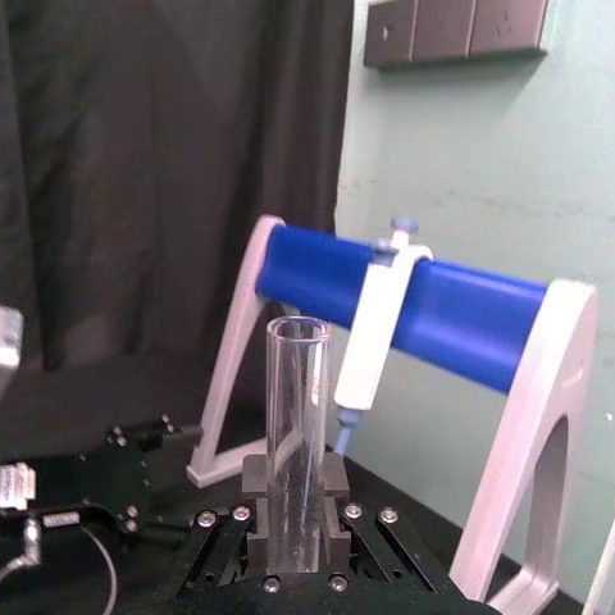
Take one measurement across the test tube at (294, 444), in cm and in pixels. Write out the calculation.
True span ≈ 1.5 cm
Opposite edges: (267, 444), (322, 445)
Span in the image = √((322 − 267)² + (445 − 444)²) = 55 px
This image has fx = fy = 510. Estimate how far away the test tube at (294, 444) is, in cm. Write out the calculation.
Depth = focal length × true span ÷ span in the image = 510 × 1.5 ÷ 55 = 13.9 cm
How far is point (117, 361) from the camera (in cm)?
80.6
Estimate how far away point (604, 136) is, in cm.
58.6
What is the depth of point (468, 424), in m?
0.792
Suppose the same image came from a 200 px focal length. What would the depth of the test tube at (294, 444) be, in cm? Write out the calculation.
Depth = focal length × true span ÷ span in the image = 200 × 1.5 ÷ 55 = 5.5 cm
